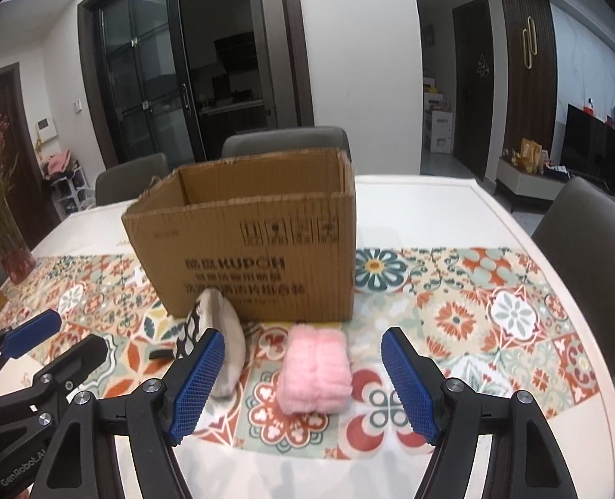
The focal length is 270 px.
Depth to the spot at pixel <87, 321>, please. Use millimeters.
308 millimeters

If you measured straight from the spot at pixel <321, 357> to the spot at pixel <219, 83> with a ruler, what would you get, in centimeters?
391.5 centimeters

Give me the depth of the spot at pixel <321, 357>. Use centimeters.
20.0 centimeters

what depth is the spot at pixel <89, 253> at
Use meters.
0.486 meters

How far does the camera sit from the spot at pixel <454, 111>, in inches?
108.0 inches

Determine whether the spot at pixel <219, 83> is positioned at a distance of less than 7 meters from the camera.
yes

